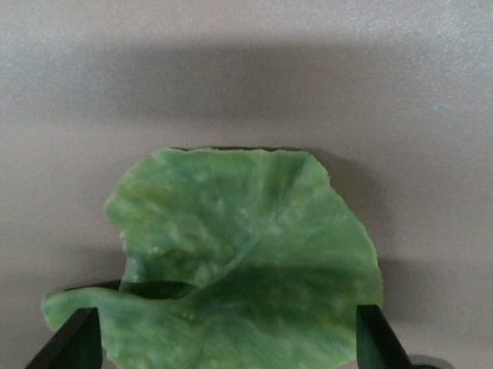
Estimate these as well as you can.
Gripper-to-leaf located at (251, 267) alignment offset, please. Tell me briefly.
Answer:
0.008m right and 0.011m up.
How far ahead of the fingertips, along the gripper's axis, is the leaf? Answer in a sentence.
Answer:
That'd be 0.017m.
